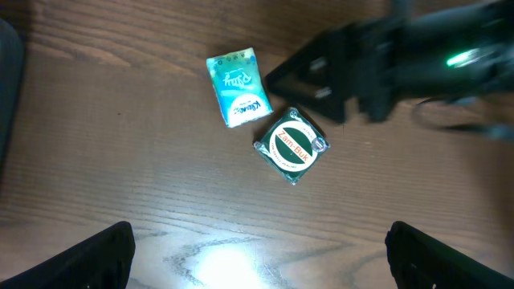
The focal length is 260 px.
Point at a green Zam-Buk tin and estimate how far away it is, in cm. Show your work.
Location: (293, 144)
Edges: (273, 165), (312, 126)
Span in pixels = √((312 - 273)² + (165 - 126)²) = 55 px
Actual span ≈ 6.3 cm
Depth = focal length · actual span / span in pixels = 260 · 6.3 / 55 = 29.8 cm
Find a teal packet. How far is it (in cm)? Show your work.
Location: (233, 67)
Edges: (228, 54), (249, 120)
Span in pixels = √((249 - 228)² + (120 - 54)²) = 69 px
Actual span ≈ 7.3 cm
Depth = focal length · actual span / span in pixels = 260 · 7.3 / 69 = 27.5 cm
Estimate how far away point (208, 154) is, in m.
0.303
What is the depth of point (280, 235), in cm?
31.4
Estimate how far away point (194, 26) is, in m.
0.300
